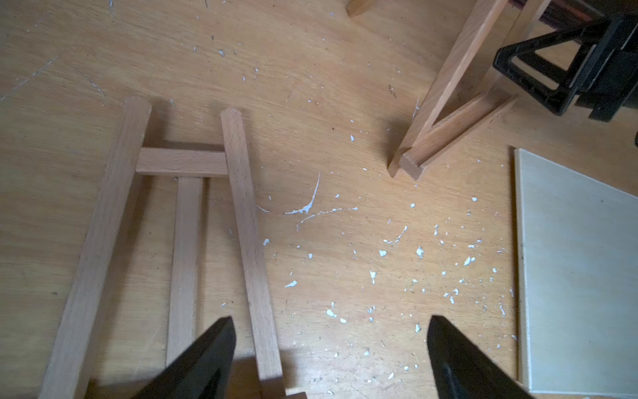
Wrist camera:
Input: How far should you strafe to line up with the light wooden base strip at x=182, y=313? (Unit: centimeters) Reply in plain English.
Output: The sideways correction needed to align the end effector with the light wooden base strip at x=182, y=313 is 11.4 centimeters left.
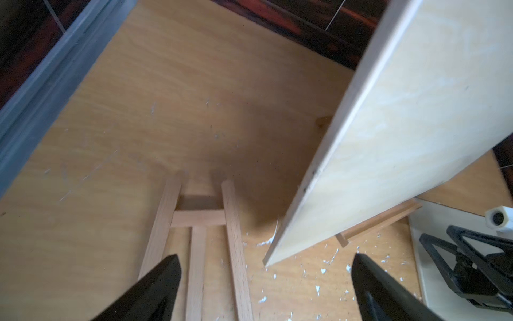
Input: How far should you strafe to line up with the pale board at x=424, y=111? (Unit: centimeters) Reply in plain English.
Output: The sideways correction needed to align the end effector with the pale board at x=424, y=111 is 9.3 centimeters right.
